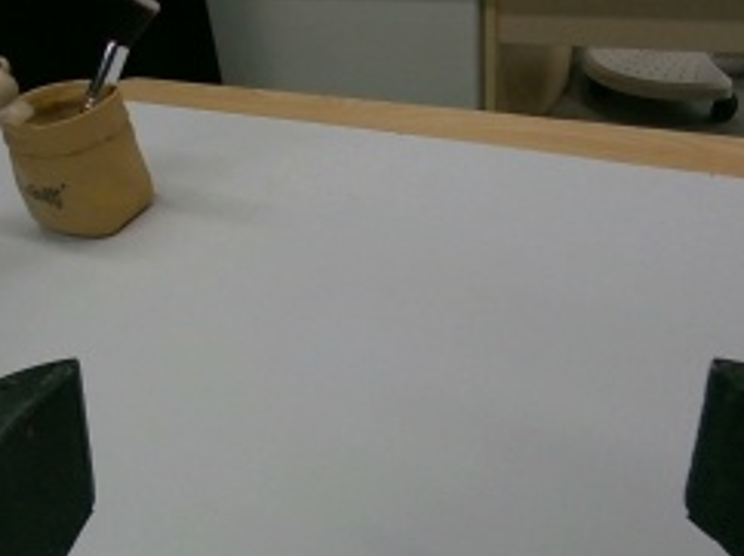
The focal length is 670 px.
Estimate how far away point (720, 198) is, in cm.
36.0
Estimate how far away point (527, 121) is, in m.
0.509
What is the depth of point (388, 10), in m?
1.472
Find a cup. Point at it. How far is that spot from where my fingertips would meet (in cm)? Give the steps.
Where the fingertips would meet: pixel (380, 382), depth ≈ 11.2 cm
Cup: pixel (72, 148), depth ≈ 38.6 cm
Ahead = object depth - fingertip depth = 38.6 - 11.2 = 27.4 cm
Right of the fingertips ≈ -15.7 cm
Down from the fingertips ≈ -11.9 cm
Straight-line distance = √(ahead² + right² + down²) = √(27.4² + (-15.7)² + (-11.9)²) = 33.7 cm
